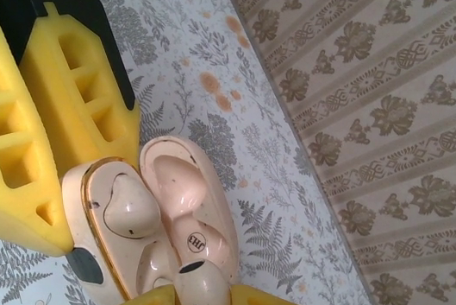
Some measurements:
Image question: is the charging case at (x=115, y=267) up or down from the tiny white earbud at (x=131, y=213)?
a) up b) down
b
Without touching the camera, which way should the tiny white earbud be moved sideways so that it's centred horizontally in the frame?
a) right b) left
a
